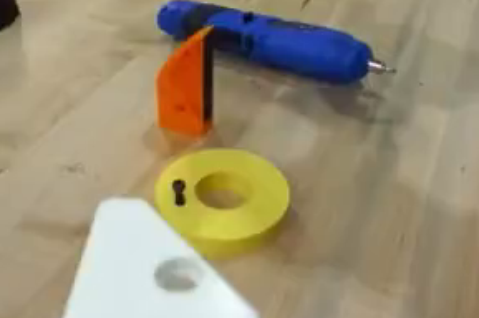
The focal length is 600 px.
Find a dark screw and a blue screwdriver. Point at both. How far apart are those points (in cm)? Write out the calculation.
Dark screw: pixel (178, 184), depth ≈ 38.3 cm
Blue screwdriver: pixel (305, 48), depth ≈ 52.5 cm
Gap in the image plane ≈ 14.0 cm
Depth gap = 52.5 − 38.3 = 14.2 cm
Straight-line distance = √(gap in the image plane² + depth gap²) = √(14.0² + 14.2²) = 19.9 cm
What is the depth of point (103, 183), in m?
0.422
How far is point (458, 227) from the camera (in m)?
0.406
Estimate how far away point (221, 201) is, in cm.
41.0
